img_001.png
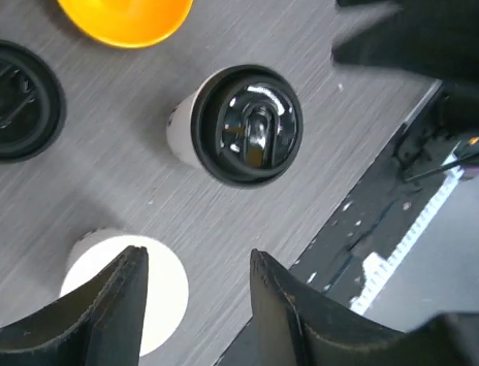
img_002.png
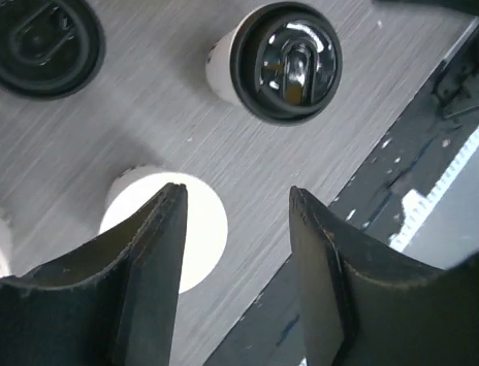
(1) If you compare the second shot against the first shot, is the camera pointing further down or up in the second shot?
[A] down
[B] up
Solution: A
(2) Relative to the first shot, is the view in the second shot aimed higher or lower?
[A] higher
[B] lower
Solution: B
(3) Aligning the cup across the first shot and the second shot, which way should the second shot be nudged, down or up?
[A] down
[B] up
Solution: A
